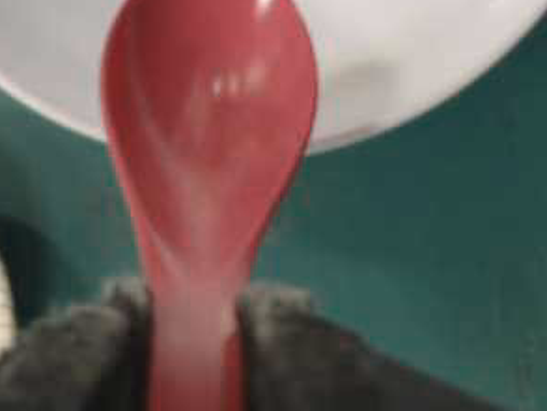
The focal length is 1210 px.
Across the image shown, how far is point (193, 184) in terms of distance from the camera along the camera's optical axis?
181mm

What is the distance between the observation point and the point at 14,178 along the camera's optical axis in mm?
303

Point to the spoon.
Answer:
(206, 99)

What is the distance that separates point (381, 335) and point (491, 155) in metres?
0.05

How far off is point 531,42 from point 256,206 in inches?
5.73

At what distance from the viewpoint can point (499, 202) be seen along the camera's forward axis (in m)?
0.30

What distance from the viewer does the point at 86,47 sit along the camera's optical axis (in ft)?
0.86

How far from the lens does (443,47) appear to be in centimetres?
25.0

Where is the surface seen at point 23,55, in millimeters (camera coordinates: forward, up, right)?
(247, 31, -51)

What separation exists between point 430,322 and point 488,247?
2.3 cm

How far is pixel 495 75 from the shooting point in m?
0.30

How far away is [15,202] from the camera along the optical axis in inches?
11.92

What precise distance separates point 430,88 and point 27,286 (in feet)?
0.39

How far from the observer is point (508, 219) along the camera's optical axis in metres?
0.30

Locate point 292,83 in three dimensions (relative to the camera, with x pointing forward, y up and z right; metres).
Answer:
(0.192, 0.019, 0.003)
